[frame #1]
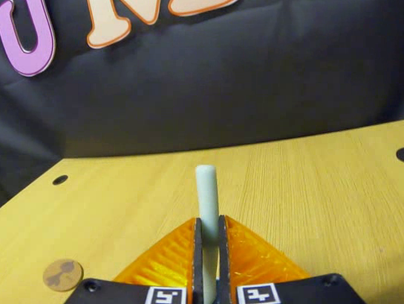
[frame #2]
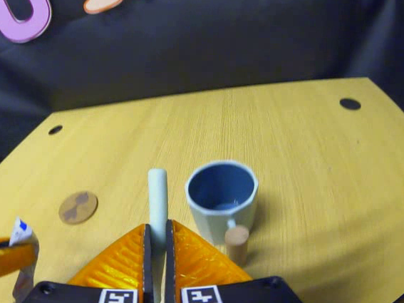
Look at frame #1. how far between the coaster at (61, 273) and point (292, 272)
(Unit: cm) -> ~38.7 centimeters
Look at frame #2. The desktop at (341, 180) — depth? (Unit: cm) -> ~32.8 centimeters
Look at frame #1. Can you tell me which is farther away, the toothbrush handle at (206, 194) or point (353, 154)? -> point (353, 154)
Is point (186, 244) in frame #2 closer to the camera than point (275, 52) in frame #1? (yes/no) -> yes
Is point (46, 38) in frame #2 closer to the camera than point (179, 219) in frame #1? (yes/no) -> no
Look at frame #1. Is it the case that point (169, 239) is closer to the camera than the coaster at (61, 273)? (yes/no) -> yes
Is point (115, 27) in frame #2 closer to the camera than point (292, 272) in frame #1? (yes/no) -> no
